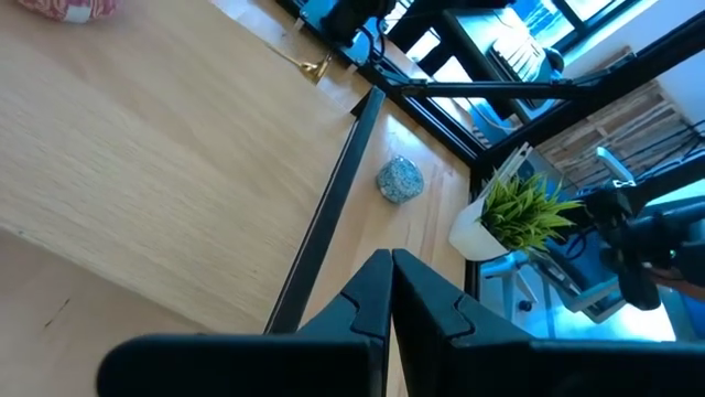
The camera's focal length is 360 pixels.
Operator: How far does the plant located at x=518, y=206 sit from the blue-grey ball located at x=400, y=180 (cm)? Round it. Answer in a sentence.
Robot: distance from the blue-grey ball located at x=400, y=180 to the plant located at x=518, y=206 is roughly 16 cm
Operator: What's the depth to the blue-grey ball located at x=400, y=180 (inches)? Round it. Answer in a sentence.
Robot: The distance from the camera to the blue-grey ball located at x=400, y=180 is 19 in.
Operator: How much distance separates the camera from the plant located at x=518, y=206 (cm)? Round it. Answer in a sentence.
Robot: The distance from the camera to the plant located at x=518, y=206 is 46 cm.
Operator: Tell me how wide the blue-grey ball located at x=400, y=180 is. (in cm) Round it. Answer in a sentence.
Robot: The real-world width of the blue-grey ball located at x=400, y=180 is close to 6 cm.
